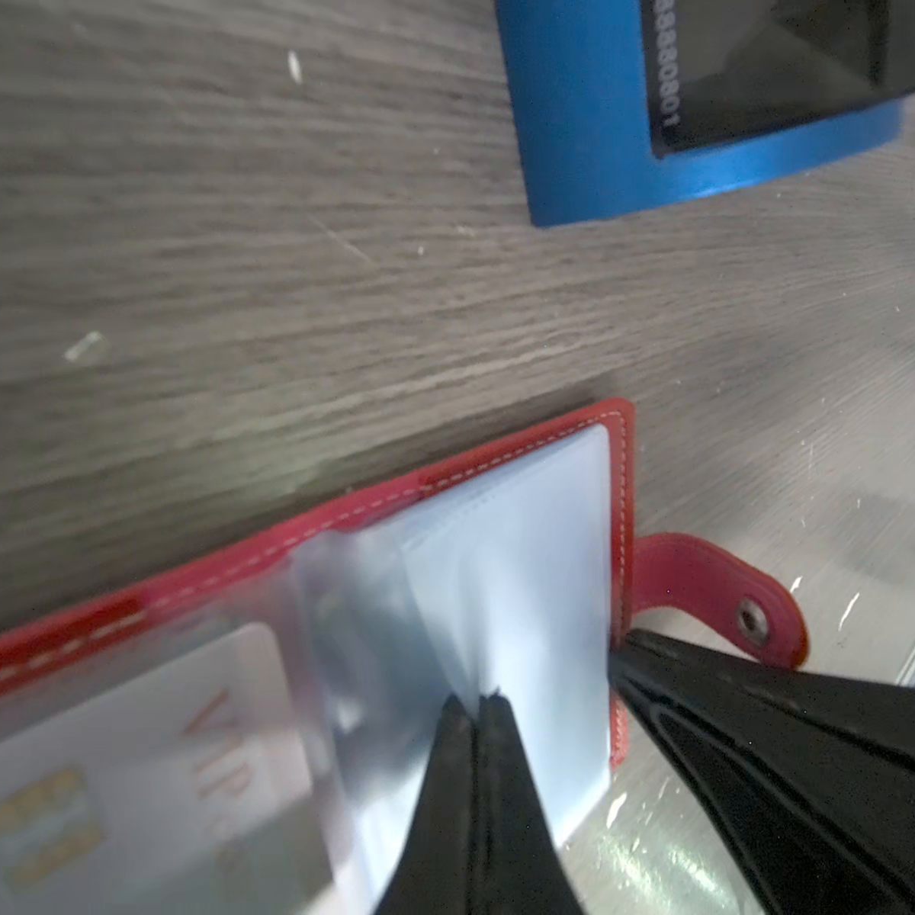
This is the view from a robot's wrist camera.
Question: Hit the card holder seen at (624, 475) sideways toward the farthest side edge of the frame. Which way is that, left or right?
Answer: left

Question: If the gripper sweeps from the far right of the camera view to the far left, does it pass the small metal snap seen at (752, 618) after or before passing its current position?
Answer: before

